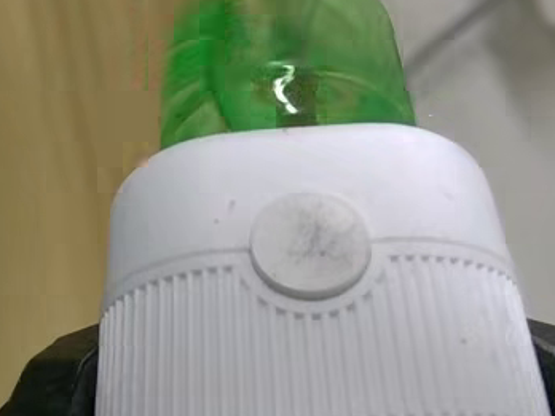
Depth of the bottle at (283,48) from the viewer (centimeters)? 10.2
Looking at this photo, is pixel (517,115) or the heater at (313,319) farther from where the picture was taken? pixel (517,115)
does pixel (58,40) sit closer to the lens than pixel (184,396) does No
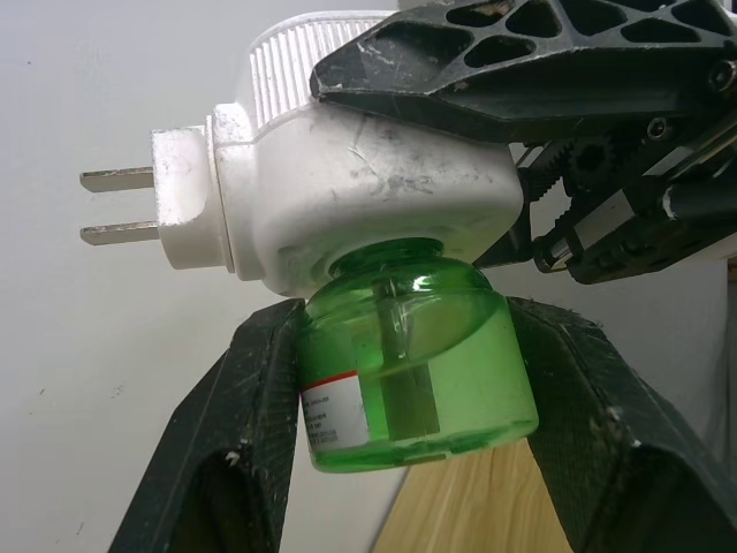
Depth of pixel (555,145) from the viewer (centimeters)? 12.0
Looking at this photo, is the green liquid bottle at (409,375) or pixel (598,201) farther from where the picture was taken? pixel (598,201)
